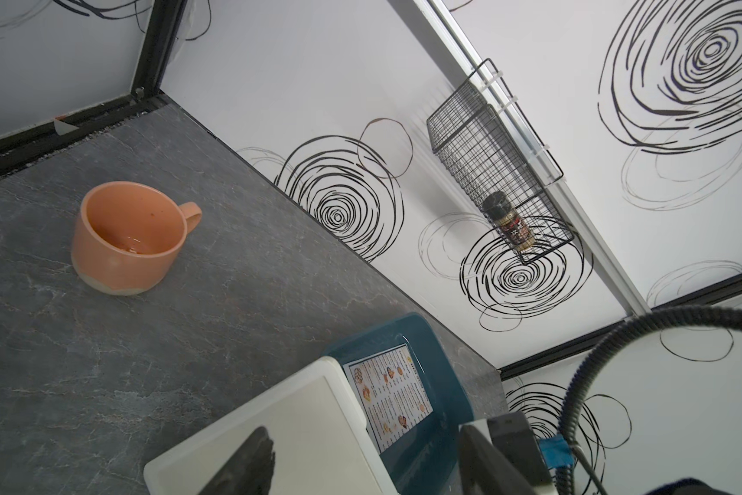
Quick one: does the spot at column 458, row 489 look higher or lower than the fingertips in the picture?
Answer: lower
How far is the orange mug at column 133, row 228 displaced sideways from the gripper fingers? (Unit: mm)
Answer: 278 mm left
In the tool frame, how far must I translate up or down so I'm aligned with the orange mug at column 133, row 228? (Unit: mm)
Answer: 35 mm down
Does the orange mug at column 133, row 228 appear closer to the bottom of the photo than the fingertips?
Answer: no
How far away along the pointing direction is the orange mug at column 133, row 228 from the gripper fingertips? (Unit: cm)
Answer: 26.9 cm
